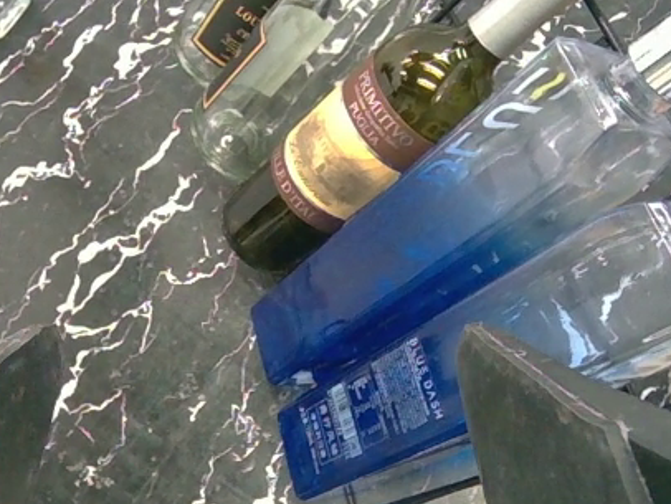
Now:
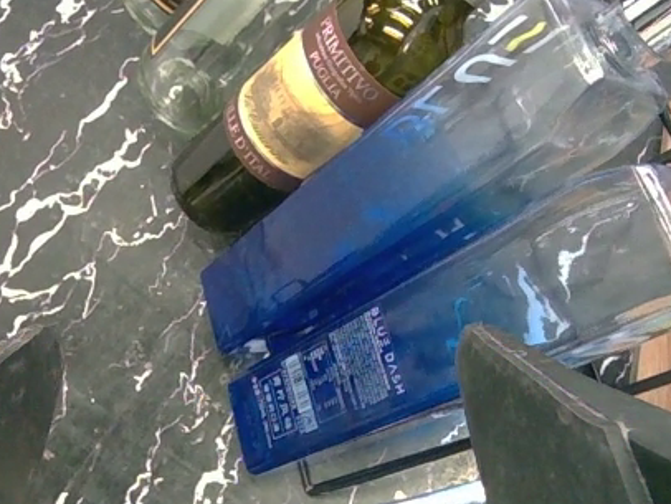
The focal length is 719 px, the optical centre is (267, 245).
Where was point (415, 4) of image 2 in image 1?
[445, 57]
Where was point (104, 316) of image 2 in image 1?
[160, 351]
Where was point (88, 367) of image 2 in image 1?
[146, 399]
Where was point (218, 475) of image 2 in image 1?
[269, 501]
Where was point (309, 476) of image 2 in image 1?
[356, 503]
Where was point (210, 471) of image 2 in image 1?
[261, 498]
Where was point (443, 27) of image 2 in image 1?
[473, 77]
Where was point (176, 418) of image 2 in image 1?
[228, 448]
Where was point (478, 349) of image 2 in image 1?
on the gripper
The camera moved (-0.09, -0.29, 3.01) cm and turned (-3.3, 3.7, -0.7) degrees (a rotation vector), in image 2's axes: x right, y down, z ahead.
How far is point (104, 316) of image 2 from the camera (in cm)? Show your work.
In image 1: (160, 351)
Lens distortion: small
Without the rotation = (160, 351) rotated by (3.3, -3.7, 0.7) degrees = (112, 308)
Disparity in x = 112 - 104 = 8 px, too small to triangulate
Depth by eye ≈ 50.3 cm
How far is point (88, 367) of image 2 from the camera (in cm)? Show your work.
In image 1: (146, 399)
Lens distortion: small
Without the rotation = (146, 399) rotated by (3.3, -3.7, 0.7) degrees = (98, 356)
Disparity in y = 356 - 367 = -11 px
Pixels from centre = 356 - 245 = 111 px
Depth = (focal length * move down - pixels from centre * move ahead) / disparity = (719 * (-0.29) - 111 * 3.01) / (-11) = (-208.51 - 334.11) / (-11) = -542.62 / (-11) = 49.3 cm
